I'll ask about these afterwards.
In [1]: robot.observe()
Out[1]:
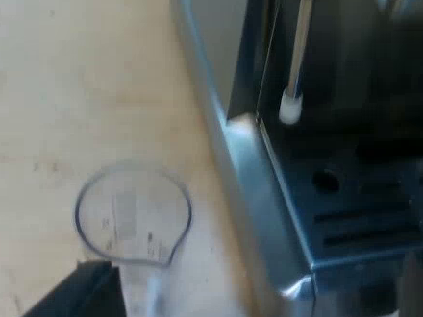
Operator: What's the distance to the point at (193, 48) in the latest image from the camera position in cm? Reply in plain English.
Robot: Estimated at 43cm.
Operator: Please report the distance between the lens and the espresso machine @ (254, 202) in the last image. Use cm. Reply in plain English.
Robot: Looks like 35cm.
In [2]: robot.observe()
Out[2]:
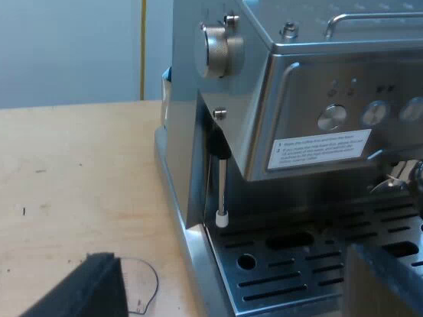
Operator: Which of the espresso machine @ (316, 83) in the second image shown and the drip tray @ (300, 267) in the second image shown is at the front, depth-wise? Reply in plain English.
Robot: The espresso machine is in front.
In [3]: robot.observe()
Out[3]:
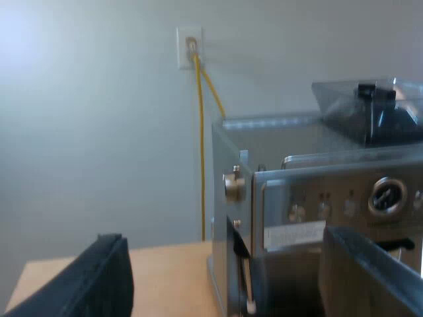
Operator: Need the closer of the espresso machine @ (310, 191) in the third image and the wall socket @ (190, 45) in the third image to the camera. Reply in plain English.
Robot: Going with the espresso machine.
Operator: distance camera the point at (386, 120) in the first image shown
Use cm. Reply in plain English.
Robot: I'd say 39cm.
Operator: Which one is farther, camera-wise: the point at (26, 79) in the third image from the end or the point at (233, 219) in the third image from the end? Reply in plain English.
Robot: The point at (26, 79) in the third image from the end sits farther back.
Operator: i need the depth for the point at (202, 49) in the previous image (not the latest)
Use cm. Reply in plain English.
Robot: It's roughly 33cm from the lens.
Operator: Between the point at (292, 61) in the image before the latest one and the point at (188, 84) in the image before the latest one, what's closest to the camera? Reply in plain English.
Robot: The point at (292, 61) in the image before the latest one.
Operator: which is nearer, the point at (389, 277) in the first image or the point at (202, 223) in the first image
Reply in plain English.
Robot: Should be the point at (389, 277) in the first image.
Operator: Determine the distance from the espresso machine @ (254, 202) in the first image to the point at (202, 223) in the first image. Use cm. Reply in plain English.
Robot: That's roughly 6cm.
